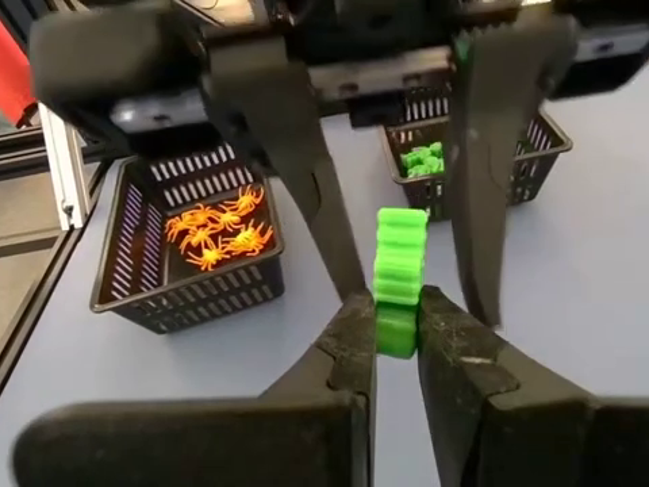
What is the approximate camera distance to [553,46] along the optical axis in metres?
0.108

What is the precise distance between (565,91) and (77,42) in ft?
0.517

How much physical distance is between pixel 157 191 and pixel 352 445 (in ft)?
1.179

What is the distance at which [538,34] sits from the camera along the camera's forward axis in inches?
4.23

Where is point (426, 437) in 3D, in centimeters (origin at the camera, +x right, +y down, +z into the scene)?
(5.0, 9.5, 21.3)

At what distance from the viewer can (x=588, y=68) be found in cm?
15.0

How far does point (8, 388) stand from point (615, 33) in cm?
36.8

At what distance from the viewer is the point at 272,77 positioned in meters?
0.113

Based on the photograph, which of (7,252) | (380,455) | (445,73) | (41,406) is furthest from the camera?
(7,252)

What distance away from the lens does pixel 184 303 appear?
10.37 inches

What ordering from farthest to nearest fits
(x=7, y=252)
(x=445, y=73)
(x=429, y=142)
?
(x=7, y=252) > (x=429, y=142) > (x=445, y=73)

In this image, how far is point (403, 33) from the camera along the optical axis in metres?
0.123

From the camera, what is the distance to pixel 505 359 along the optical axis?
0.067m

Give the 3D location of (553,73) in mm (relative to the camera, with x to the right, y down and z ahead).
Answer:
(64, -47, 117)

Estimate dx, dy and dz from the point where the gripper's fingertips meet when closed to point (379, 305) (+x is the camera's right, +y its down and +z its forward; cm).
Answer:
(-0.5, -0.4, -0.7)

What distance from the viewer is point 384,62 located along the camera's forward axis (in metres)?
0.133

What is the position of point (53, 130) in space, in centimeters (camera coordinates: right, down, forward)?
(-23.9, -10.0, 40.2)

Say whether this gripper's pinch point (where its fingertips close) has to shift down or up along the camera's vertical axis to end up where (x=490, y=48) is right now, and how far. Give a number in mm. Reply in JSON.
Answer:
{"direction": "up", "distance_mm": 68}

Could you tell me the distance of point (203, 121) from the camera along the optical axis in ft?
0.492

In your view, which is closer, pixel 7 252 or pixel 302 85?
pixel 302 85

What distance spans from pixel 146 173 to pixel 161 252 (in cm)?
6.7

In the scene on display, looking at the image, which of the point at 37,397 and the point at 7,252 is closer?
the point at 37,397

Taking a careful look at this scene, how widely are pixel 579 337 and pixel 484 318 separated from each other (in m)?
0.152

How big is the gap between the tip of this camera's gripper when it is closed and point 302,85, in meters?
0.063

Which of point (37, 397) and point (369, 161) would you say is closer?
point (37, 397)

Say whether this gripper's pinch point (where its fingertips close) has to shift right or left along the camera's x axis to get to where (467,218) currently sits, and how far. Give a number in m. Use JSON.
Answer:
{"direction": "right", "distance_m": 0.022}

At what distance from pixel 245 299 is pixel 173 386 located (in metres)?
0.065
